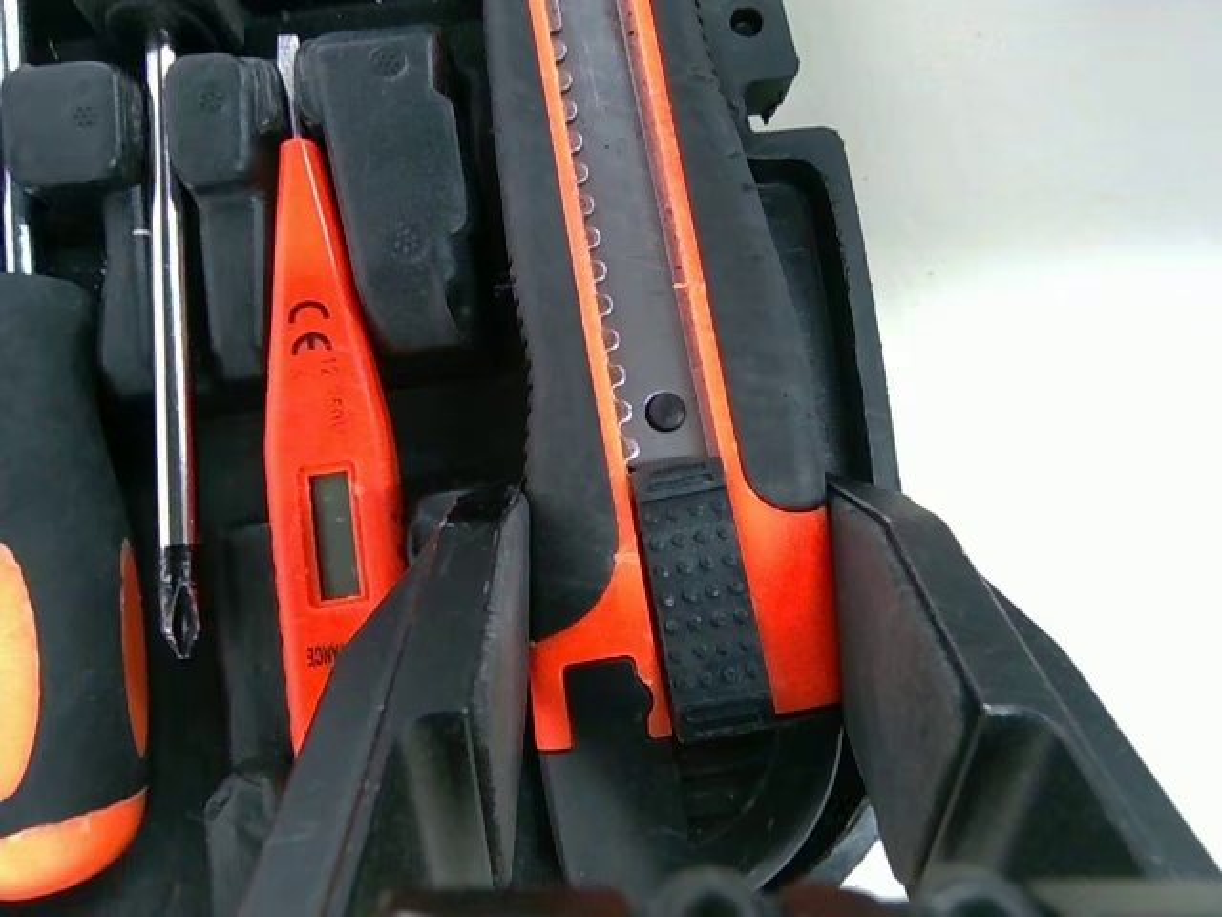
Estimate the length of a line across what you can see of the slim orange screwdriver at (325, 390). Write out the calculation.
Physical size: about 1.5 cm
Edges: (268, 396), (378, 386)
Size in pixels = sqrt((378 - 268)^2 + (396 - 386)^2) = 110 px
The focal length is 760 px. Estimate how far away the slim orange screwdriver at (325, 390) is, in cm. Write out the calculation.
Distance from the camera = focal length * physical size / size in pixels = 760 * 1.5 / 110 = 10.4 cm
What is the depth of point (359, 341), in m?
0.104
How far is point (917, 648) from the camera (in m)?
0.068
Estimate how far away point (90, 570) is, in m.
0.098
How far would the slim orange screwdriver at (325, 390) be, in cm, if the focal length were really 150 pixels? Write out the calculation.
Distance from the camera = focal length * physical size / size in pixels = 150 * 1.5 / 110 = 2.0 cm
